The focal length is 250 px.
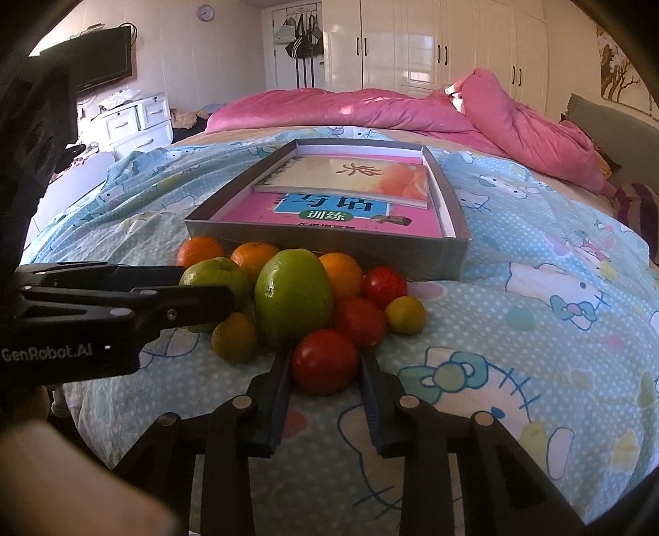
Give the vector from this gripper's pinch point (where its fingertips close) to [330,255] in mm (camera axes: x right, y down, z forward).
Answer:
(1, -57, 28)

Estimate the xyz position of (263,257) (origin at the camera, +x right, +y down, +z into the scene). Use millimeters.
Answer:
(-40, -20, 157)

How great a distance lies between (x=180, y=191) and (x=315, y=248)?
0.893ft

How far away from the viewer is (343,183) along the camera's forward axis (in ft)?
0.877

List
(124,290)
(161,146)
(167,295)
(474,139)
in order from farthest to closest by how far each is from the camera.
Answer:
1. (161,146)
2. (474,139)
3. (124,290)
4. (167,295)

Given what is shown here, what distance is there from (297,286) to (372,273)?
2.25 inches

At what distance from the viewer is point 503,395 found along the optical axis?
3.55 inches

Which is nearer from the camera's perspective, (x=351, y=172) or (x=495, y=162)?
(x=351, y=172)

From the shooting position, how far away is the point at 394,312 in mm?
132

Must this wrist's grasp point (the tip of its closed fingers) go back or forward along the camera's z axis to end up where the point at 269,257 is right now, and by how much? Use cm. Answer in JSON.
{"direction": "forward", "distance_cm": 2.8}

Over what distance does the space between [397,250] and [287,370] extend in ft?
0.331

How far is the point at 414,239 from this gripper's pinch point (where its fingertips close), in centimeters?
8.7

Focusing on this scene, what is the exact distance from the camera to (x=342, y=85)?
6.705 ft

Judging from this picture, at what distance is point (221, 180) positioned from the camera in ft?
1.080

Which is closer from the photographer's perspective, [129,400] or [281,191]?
[129,400]

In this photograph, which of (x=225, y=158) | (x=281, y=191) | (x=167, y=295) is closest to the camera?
(x=167, y=295)

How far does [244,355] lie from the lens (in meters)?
0.119

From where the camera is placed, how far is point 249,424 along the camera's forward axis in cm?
7.0

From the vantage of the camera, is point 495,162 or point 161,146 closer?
point 495,162

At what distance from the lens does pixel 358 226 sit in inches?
8.44

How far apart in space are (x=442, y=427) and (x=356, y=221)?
189 millimetres

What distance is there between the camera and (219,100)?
189.6cm

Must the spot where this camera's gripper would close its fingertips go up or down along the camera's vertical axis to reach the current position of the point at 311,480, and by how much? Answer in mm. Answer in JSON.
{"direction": "down", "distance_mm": 41}

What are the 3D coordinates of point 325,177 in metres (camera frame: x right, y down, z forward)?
(-0.002, -0.131, 0.281)

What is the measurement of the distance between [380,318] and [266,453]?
0.086 meters

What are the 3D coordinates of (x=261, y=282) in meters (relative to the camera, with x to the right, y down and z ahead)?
(-0.032, -0.003, 0.121)

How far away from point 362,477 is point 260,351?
80 millimetres
